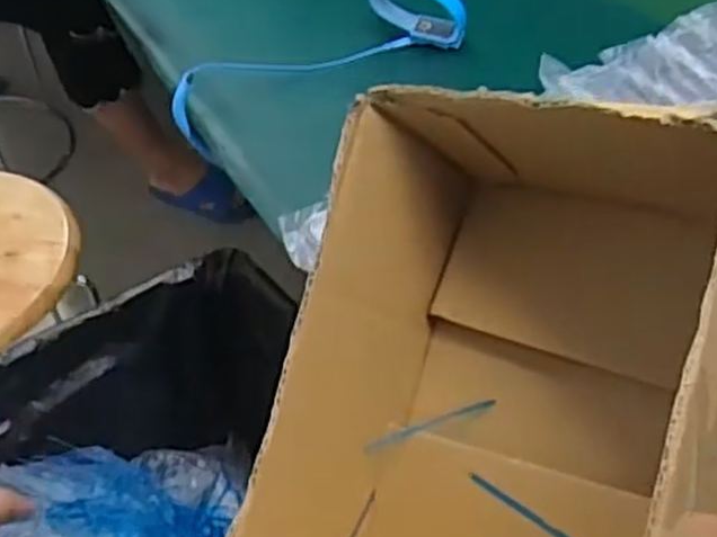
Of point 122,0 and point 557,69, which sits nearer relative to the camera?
point 557,69

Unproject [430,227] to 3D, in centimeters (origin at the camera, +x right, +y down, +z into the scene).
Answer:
(3.3, -1.9, 40.3)

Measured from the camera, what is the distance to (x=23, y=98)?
5.769ft

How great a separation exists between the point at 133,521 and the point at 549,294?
447 mm

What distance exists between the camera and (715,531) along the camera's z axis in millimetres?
312

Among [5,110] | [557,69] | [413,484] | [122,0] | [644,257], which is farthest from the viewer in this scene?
[5,110]

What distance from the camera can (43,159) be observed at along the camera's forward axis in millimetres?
1691

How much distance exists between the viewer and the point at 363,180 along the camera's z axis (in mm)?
350

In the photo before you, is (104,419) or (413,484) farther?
(104,419)

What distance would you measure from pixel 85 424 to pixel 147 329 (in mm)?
112

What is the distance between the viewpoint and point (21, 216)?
0.96 metres

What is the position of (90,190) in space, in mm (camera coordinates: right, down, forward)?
(-503, -146, 1643)

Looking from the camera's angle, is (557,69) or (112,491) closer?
(557,69)

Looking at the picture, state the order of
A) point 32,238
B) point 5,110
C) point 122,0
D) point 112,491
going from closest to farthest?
point 112,491, point 122,0, point 32,238, point 5,110

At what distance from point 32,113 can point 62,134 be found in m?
0.08

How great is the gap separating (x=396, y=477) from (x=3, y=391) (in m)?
0.40

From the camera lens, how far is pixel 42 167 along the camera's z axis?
1.68m

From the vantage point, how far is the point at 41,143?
1.70 metres

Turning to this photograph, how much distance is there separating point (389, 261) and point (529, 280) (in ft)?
0.20

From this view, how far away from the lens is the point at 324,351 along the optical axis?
34.5cm

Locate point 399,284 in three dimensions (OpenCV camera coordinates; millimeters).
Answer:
(18, 7, 389)

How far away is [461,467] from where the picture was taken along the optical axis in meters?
0.37

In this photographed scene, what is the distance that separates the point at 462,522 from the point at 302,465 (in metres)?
0.08
